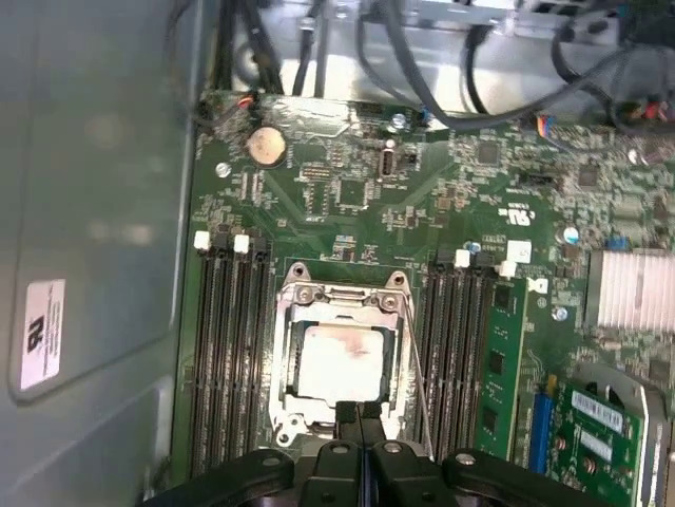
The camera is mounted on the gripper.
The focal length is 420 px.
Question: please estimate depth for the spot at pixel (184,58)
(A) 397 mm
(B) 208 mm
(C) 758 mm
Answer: B

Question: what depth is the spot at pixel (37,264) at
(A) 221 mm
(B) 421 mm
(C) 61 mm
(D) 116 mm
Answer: D

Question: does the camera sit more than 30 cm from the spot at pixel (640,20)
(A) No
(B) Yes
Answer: A

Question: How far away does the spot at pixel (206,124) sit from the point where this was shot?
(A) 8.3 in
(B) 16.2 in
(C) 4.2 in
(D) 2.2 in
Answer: A

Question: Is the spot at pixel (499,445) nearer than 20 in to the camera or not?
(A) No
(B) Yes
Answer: B

